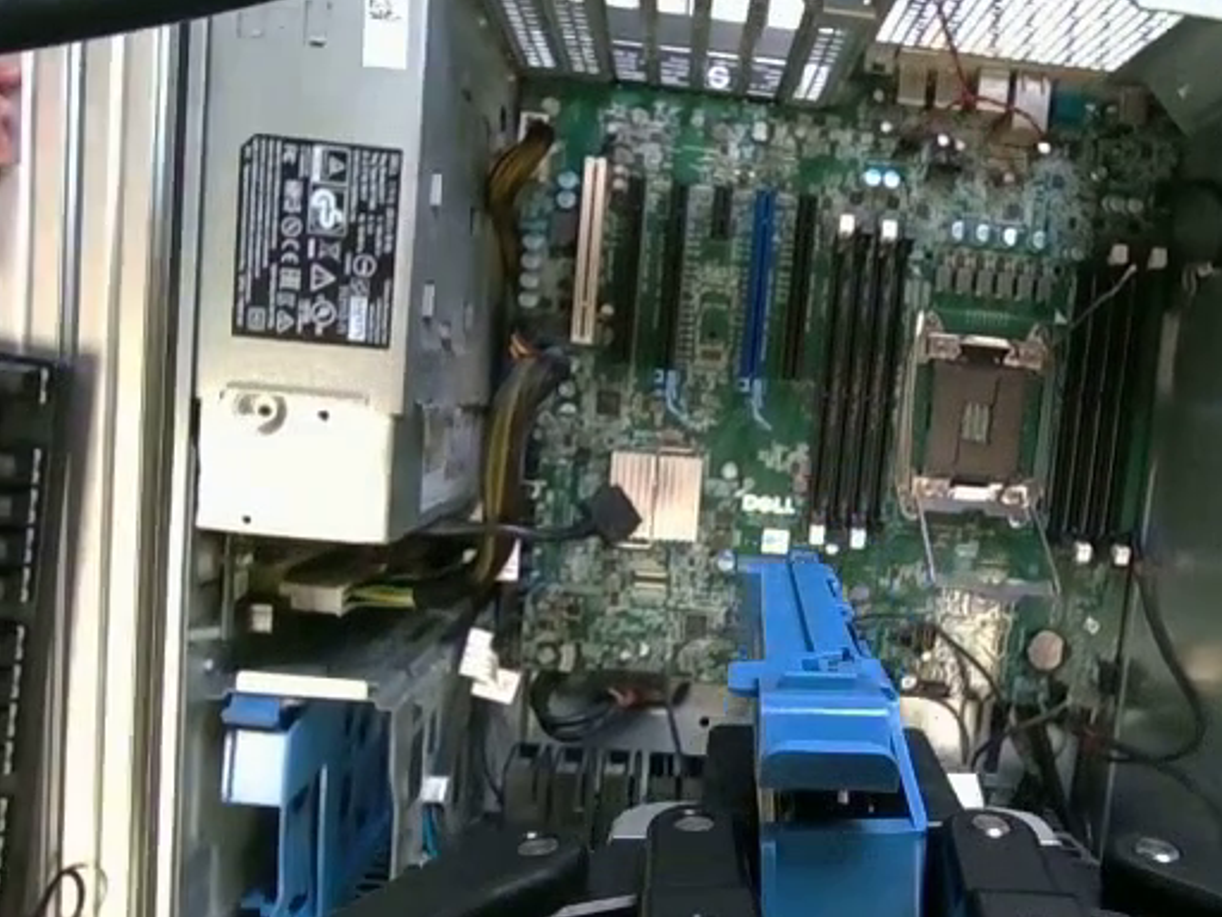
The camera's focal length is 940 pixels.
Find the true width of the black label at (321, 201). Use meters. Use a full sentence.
The black label at (321, 201) has a width of 0.050 meters.
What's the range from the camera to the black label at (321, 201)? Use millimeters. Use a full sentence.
The black label at (321, 201) appears at a camera distance of 300 millimeters.
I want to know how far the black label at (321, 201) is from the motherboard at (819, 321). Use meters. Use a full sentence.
The 3D distance between the black label at (321, 201) and the motherboard at (819, 321) comes to 0.239 meters.
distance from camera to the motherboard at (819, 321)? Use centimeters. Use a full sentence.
The motherboard at (819, 321) has a depth from the camera of 46.4 centimeters.
